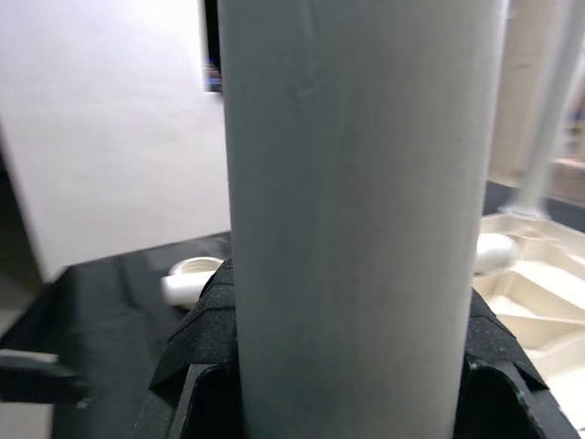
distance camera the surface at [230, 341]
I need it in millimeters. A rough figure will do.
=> 62mm
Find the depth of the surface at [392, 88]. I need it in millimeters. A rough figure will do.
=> 57mm
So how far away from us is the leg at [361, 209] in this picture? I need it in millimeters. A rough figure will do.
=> 58mm
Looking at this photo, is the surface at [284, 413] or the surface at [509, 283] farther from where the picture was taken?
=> the surface at [509, 283]
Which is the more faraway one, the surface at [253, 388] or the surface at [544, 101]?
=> the surface at [544, 101]
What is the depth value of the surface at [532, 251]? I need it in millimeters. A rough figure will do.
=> 398mm
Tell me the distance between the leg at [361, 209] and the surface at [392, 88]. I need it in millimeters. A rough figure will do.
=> 19mm
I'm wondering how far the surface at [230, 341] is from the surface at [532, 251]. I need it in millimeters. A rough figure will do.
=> 431mm
